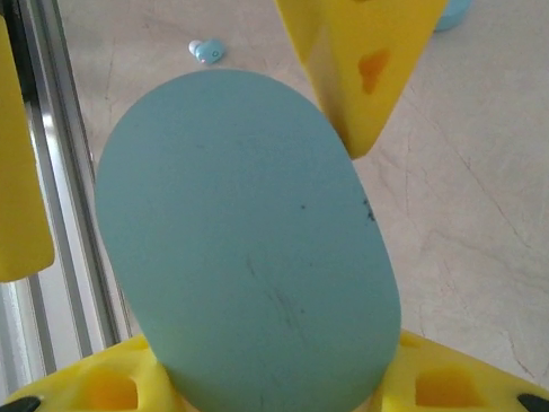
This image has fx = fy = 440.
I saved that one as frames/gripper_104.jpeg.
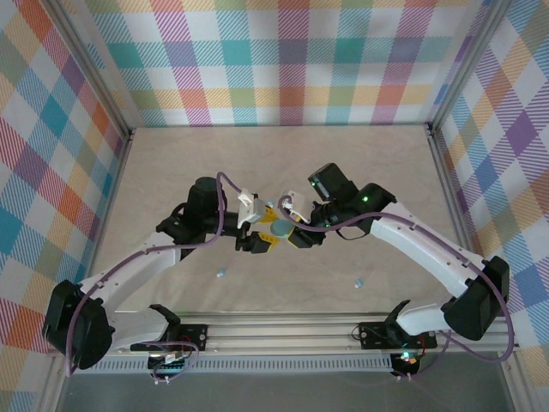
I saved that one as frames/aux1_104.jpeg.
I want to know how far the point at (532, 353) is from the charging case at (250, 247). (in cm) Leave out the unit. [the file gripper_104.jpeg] 27.2
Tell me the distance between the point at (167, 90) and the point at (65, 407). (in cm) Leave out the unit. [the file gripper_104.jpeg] 4.7
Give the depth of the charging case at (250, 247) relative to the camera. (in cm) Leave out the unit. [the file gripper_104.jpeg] 6.5
